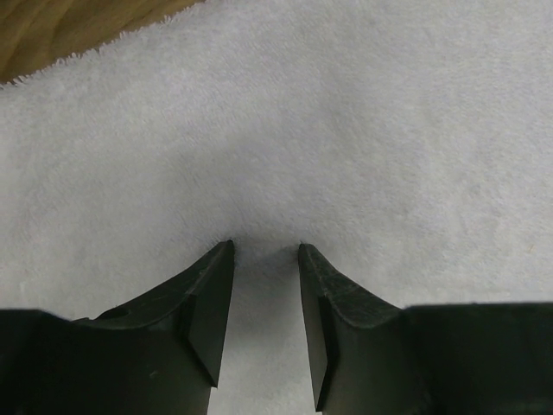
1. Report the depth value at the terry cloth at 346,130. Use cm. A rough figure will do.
14 centimetres.
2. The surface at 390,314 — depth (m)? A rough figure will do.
0.07 metres.
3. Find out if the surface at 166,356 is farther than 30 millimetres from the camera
Yes.
